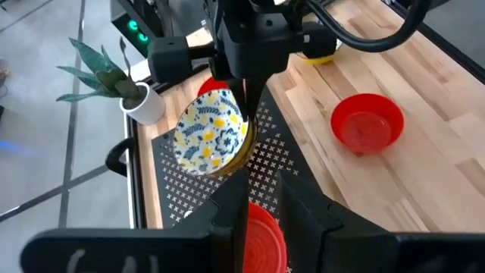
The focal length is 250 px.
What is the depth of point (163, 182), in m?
0.399
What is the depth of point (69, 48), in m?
2.939
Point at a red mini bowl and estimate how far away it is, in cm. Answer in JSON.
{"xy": [367, 117], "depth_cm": 48.7}
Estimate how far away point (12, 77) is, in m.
3.099
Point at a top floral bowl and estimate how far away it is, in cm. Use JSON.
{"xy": [211, 129], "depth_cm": 36.3}
